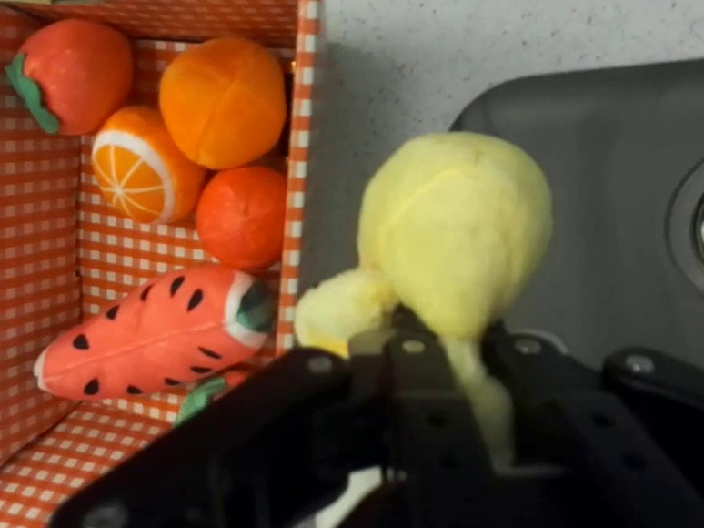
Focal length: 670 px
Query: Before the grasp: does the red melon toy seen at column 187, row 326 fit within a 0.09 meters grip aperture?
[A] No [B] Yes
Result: [B] Yes
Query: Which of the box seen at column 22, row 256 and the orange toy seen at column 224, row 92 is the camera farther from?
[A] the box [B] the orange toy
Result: [A] the box
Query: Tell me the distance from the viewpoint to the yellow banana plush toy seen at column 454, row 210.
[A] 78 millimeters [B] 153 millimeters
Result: [B] 153 millimeters
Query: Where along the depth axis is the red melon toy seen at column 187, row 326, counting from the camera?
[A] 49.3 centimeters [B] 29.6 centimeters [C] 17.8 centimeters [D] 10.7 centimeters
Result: [B] 29.6 centimeters
